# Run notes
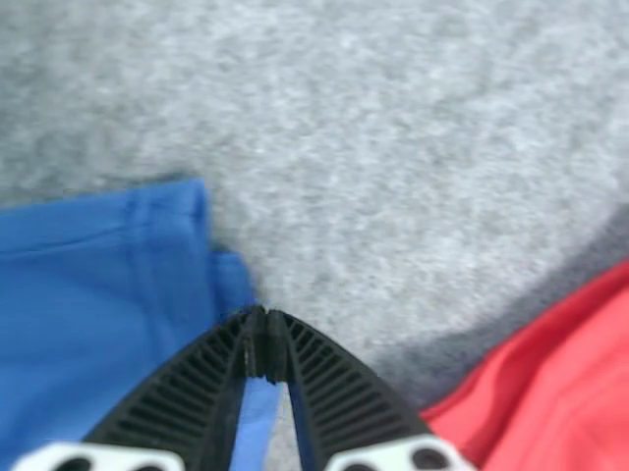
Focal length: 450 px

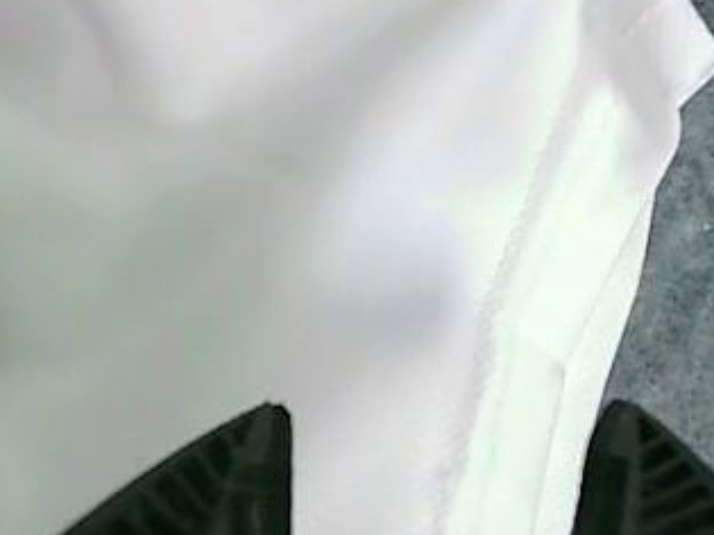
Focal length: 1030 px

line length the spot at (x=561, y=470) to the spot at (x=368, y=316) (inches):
1.7
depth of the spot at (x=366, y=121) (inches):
6.8
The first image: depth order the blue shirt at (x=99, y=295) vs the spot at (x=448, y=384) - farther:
spot at (x=448, y=384)
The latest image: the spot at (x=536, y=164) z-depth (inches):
6.7
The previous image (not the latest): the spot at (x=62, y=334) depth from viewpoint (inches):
4.5
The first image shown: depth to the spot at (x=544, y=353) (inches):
4.8
